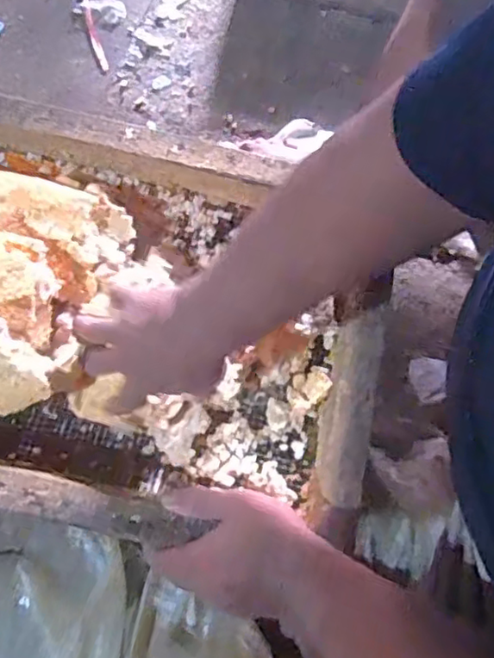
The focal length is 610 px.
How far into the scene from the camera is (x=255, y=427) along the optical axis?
0.624 m

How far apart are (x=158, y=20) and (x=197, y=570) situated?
775 mm

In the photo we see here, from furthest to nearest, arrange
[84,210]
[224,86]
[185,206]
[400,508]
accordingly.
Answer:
[224,86]
[400,508]
[185,206]
[84,210]

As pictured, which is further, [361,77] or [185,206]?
[361,77]

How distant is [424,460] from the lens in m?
0.802

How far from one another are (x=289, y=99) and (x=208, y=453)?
21.28 inches

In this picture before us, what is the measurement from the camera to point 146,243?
0.634 metres

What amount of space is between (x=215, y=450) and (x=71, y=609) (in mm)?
294

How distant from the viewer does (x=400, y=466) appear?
793 mm

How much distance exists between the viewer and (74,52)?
861 millimetres

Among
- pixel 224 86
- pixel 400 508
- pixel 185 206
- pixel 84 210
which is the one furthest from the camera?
pixel 224 86

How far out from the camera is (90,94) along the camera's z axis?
2.828 feet

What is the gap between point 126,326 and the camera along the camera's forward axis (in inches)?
19.40

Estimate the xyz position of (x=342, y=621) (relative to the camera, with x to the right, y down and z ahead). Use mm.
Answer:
(60, 187, 432)

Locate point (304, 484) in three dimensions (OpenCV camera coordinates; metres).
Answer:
(0.053, 0.144, 0.611)

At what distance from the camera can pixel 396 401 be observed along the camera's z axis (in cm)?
81.1

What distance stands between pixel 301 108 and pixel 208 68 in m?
0.157

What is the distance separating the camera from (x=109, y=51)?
86.6 cm

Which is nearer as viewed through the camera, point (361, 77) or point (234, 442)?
point (234, 442)

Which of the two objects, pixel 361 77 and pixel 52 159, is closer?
pixel 52 159

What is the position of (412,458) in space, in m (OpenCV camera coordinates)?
(0.206, 0.157, 0.814)

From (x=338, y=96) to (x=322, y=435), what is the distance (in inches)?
20.21

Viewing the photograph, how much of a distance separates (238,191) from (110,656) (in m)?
0.521
